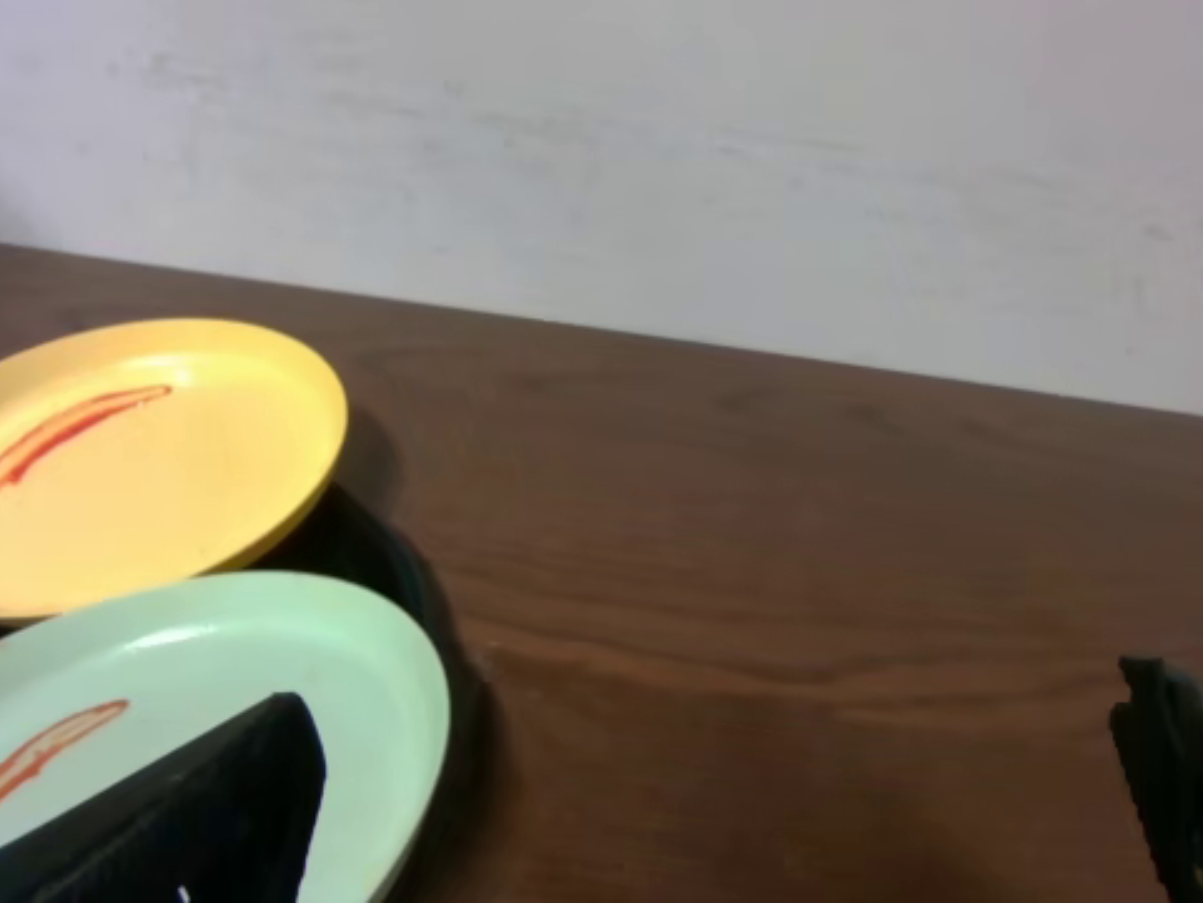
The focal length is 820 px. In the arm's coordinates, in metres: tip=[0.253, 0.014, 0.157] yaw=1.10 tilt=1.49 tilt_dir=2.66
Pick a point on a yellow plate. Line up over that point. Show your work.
Yellow plate: at (129, 465)
Spot straight below the gripper: below the picture
Gap right in the picture: about -0.241 m
Gap up in the picture: about 0.245 m
Picture right, in the arm's axes = (cos(yaw), sin(yaw)) = (cos(1.10), sin(1.10)) = (0.454, 0.891)
Picture up, in the arm's axes = (-sin(yaw), cos(yaw)) = (-0.891, 0.454)
Move = gap right * picture right + gap up * picture up = -0.241 * (0.454, 0.891) + 0.245 * (-0.891, 0.454) = (-0.328, -0.104) m
New position = tip + move = (0.253, 0.014) + (-0.328, -0.104) = (-0.075, -0.090) m
Distance to move = sqrt((-0.328)^2 + (-0.104)^2) = 0.344 m
Lined up before the move (within 0.02 m)? 0.344 >= 0.02, so no
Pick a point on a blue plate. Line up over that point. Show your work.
Blue plate: at (179, 691)
Spot straight below the gripper: below the picture
Gap right in the picture: about -0.159 m
Gap up in the picture: about 0.132 m
Picture right, in the arm's axes = (cos(yaw), sin(yaw)) = (cos(1.10), sin(1.10)) = (0.454, 0.891)
Picture up, in the arm's axes = (-sin(yaw), cos(yaw)) = (-0.891, 0.454)
Move = gap right * picture right + gap up * picture up = -0.159 * (0.454, 0.891) + 0.132 * (-0.891, 0.454) = (-0.190, -0.082) m
New position = tip + move = (0.253, 0.014) + (-0.190, -0.082) = (0.063, -0.068) m
Distance to move = sqrt((-0.190)^2 + (-0.082)^2) = 0.207 m
Lined up before the move (within 0.02 m)? 0.207 >= 0.02, so no
